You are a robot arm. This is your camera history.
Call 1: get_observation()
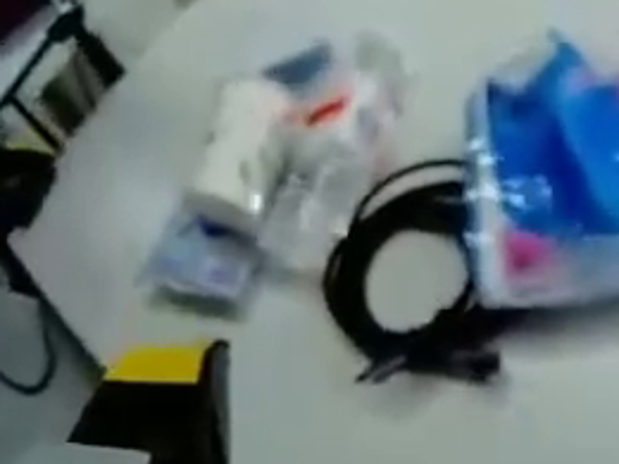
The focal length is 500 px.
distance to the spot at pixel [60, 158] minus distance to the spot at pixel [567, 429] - 52.4 cm
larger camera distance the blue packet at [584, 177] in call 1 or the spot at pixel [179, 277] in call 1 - the spot at pixel [179, 277] in call 1
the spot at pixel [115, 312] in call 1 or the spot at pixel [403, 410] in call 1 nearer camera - the spot at pixel [403, 410] in call 1
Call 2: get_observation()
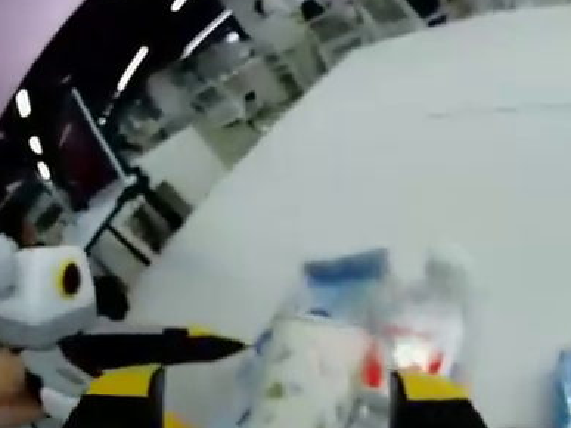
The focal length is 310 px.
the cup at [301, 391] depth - 14.4 cm
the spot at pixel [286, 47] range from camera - 311.2 cm
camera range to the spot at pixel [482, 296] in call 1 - 19.4 cm
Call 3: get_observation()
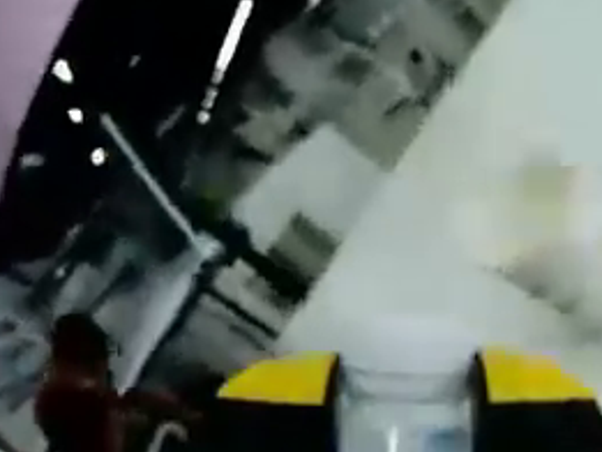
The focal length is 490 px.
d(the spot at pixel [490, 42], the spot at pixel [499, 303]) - 63.3 cm
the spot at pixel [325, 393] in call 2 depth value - 14.4 cm
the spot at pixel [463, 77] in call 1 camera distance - 32.6 cm
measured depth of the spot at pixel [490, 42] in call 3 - 78.3 cm
